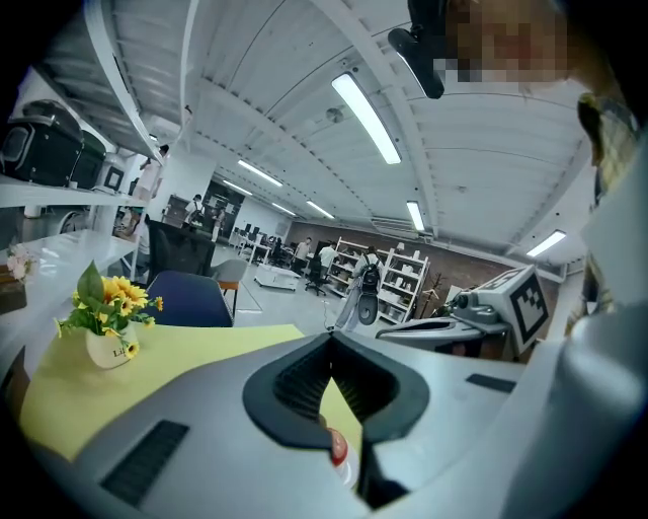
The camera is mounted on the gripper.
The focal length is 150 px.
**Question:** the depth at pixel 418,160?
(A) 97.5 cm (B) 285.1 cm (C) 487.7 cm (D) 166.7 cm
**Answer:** D

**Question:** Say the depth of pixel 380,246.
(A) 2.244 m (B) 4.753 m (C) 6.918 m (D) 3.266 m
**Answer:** B

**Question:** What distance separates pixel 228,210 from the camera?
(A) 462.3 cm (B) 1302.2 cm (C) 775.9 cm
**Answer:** A

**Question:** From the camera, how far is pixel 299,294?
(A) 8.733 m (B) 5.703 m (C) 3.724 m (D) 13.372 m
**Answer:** C

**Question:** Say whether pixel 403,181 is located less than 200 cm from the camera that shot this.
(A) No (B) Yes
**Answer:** A

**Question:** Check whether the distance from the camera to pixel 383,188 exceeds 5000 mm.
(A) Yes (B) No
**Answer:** B

